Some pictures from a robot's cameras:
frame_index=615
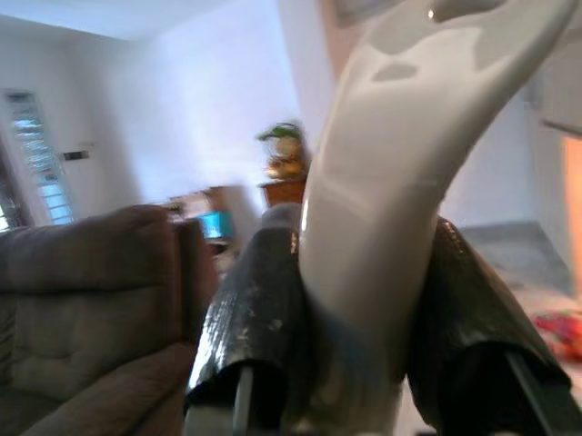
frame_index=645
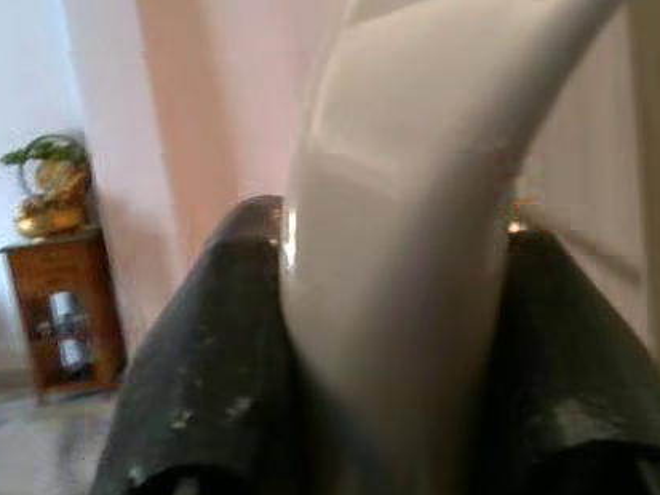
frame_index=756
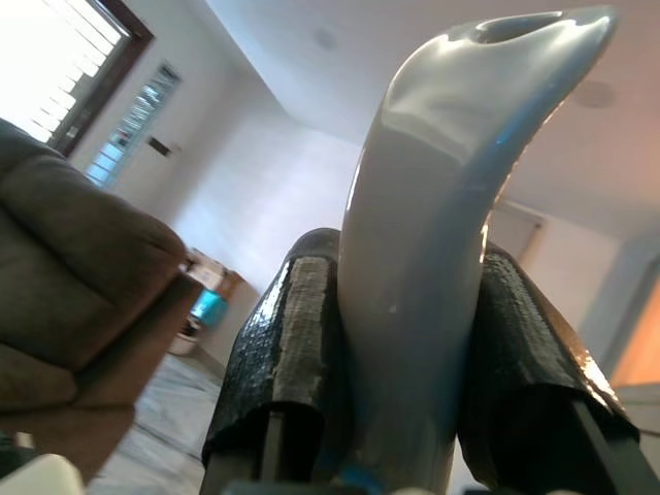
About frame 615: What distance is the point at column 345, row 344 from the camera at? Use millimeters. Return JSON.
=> {"answer_mm": 64}
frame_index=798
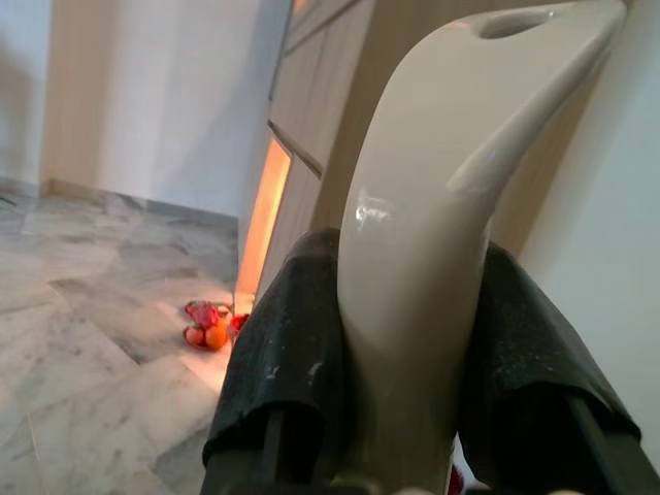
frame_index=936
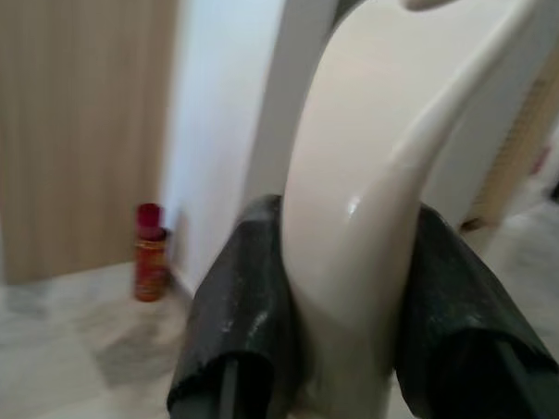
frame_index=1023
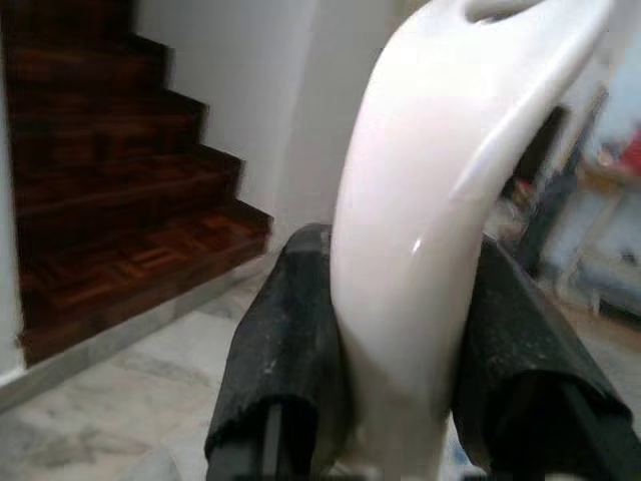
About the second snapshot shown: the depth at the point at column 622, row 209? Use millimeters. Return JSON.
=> {"answer_mm": 782}
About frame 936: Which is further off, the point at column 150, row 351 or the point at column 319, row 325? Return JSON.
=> {"answer": "point at column 150, row 351"}
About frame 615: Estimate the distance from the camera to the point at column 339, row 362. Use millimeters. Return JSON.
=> {"answer_mm": 66}
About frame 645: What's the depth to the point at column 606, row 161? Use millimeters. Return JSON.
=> {"answer_mm": 806}
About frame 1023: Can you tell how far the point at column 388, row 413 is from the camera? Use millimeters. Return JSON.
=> {"answer_mm": 64}
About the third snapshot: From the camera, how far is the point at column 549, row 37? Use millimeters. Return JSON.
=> {"answer_mm": 61}
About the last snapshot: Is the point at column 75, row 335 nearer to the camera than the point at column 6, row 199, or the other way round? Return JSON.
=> {"answer": "point at column 6, row 199"}
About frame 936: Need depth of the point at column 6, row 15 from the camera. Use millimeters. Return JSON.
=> {"answer_mm": 819}
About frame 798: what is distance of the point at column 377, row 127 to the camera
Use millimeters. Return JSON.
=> {"answer_mm": 66}
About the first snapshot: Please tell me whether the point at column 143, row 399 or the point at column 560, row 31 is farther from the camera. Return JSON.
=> {"answer": "point at column 143, row 399"}
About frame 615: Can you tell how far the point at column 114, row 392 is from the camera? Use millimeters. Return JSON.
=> {"answer_mm": 865}
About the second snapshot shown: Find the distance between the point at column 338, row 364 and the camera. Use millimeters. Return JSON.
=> {"answer_mm": 62}
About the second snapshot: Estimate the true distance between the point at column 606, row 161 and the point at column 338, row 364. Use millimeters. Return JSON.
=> {"answer_mm": 824}
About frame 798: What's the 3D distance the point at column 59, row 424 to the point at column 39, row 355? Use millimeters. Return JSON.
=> {"answer_mm": 298}
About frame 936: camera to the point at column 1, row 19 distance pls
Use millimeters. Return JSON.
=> {"answer_mm": 819}
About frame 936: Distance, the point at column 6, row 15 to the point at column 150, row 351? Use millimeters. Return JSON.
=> {"answer_mm": 887}
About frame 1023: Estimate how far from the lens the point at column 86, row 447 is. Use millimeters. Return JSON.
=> {"answer_mm": 864}
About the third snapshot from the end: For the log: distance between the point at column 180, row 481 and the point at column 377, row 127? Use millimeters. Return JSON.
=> {"answer_mm": 1129}
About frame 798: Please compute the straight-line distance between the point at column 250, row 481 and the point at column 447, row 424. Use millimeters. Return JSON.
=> {"answer_mm": 40}
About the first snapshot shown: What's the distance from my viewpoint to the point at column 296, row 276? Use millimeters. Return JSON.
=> {"answer_mm": 62}
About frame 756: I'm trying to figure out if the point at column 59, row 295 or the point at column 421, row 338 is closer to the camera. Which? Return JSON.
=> {"answer": "point at column 421, row 338"}
